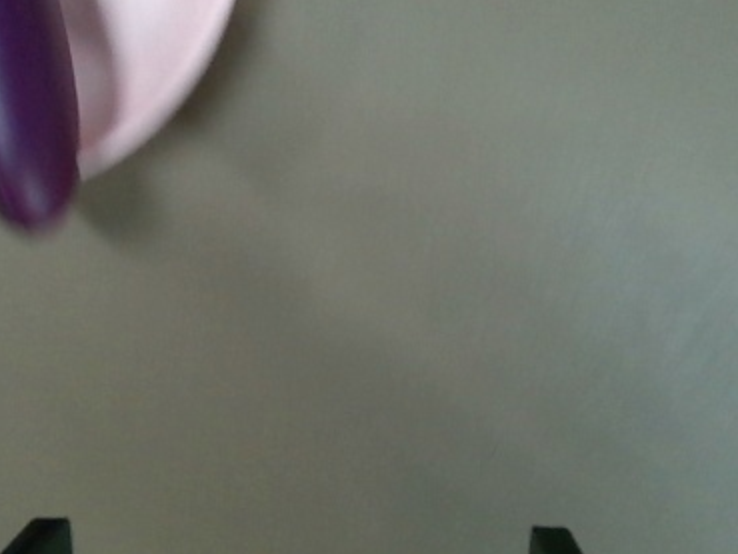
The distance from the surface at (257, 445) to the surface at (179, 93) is 145 millimeters.
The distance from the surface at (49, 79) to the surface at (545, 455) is 234 millimeters.
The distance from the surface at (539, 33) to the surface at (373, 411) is 157 millimeters.
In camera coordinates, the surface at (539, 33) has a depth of 273 millimeters.
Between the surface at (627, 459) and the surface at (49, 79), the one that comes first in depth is the surface at (49, 79).
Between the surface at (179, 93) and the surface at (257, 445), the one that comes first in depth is the surface at (179, 93).
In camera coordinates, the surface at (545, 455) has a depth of 322 millimeters.
